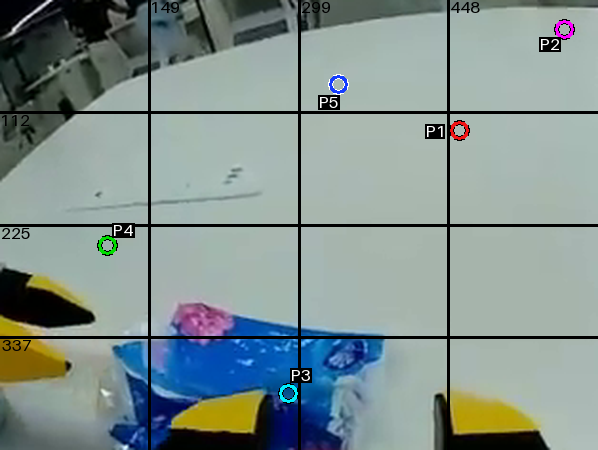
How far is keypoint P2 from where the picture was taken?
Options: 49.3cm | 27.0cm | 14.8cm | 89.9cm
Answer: 49.3cm
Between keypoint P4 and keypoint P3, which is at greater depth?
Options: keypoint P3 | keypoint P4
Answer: keypoint P4
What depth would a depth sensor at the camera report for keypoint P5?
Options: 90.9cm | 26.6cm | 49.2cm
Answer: 49.2cm
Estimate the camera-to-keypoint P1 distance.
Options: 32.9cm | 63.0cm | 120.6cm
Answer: 32.9cm
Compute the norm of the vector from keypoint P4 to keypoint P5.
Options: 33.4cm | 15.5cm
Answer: 33.4cm
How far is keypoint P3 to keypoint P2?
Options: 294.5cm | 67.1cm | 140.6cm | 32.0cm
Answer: 67.1cm
